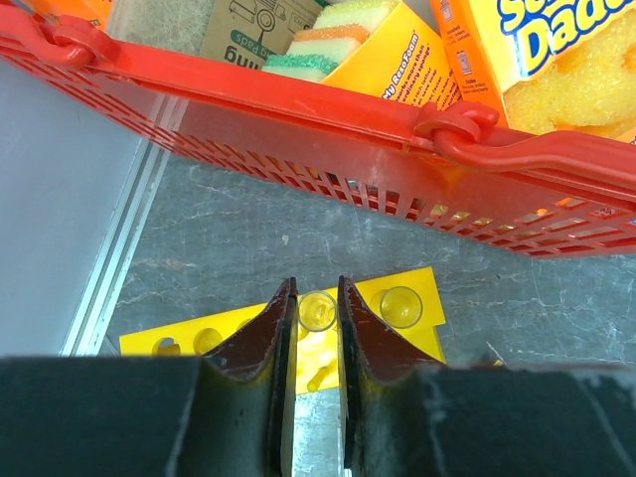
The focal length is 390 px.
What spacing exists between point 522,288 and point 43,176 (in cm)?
44.5

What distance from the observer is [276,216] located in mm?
381

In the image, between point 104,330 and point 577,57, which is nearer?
point 577,57

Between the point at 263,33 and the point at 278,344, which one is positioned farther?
the point at 263,33

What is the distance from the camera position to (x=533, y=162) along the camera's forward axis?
0.116m

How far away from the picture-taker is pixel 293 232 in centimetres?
37.5

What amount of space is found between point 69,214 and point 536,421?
462mm

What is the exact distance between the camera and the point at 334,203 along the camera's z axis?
1.232 ft

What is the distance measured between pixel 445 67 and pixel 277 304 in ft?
0.562

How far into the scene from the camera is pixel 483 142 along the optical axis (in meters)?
0.123

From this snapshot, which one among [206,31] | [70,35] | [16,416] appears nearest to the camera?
[16,416]

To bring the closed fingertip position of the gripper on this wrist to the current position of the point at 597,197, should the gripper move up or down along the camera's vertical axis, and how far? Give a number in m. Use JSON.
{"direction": "up", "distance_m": 0.034}

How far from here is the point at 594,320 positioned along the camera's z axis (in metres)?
0.323

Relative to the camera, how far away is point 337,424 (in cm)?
33.4

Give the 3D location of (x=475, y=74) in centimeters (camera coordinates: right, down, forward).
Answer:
(7.6, -8.3, 19.3)

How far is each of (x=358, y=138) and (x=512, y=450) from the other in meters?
0.127

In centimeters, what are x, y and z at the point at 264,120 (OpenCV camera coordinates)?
(-2.9, -5.9, 19.2)

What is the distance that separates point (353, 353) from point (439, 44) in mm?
190

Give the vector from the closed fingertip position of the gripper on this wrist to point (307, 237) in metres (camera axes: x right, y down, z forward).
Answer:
(-0.014, -0.022, 0.223)

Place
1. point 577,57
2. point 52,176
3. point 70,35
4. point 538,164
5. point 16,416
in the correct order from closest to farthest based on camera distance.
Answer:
point 16,416 → point 538,164 → point 70,35 → point 577,57 → point 52,176

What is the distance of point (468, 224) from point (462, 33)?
13.3 cm

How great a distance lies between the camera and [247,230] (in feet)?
1.254

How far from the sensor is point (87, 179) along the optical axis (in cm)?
41.0

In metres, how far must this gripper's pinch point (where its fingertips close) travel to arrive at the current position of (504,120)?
0.125

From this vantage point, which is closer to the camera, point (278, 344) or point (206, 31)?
point (278, 344)

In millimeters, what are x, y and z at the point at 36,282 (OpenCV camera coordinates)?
(-283, 42, 379)

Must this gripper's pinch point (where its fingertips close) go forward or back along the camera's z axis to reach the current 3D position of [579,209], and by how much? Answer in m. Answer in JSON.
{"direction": "forward", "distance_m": 0.026}
